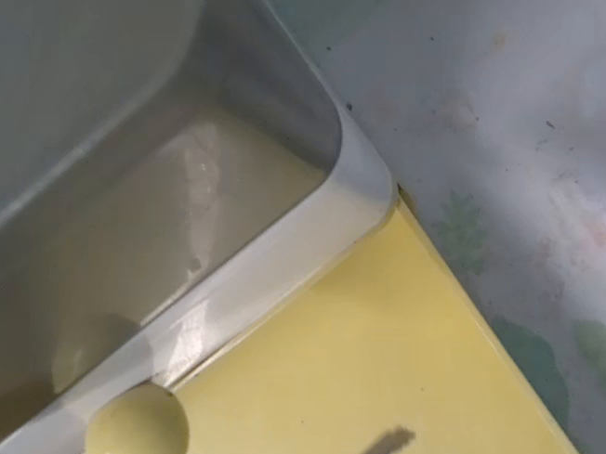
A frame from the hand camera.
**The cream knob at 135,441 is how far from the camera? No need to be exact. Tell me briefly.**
Roughly 18 cm from the viewpoint.

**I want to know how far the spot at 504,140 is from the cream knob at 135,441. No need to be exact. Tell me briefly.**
18 cm

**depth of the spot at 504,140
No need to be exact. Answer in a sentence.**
I'd estimate 27 cm.

